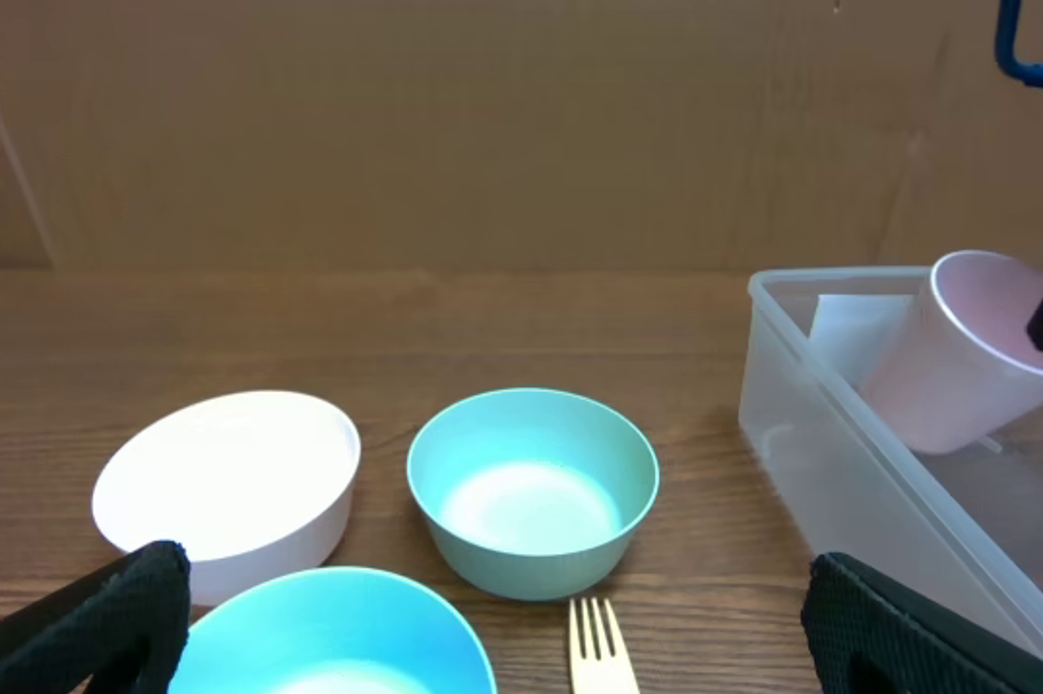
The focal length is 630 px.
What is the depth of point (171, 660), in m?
0.090
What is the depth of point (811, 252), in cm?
60.9
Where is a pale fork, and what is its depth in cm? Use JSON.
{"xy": [601, 669], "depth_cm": 25.5}
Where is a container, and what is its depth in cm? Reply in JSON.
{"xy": [937, 504], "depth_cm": 21.2}
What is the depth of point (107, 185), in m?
0.566
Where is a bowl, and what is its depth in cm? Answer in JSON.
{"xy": [532, 472], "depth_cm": 35.3}
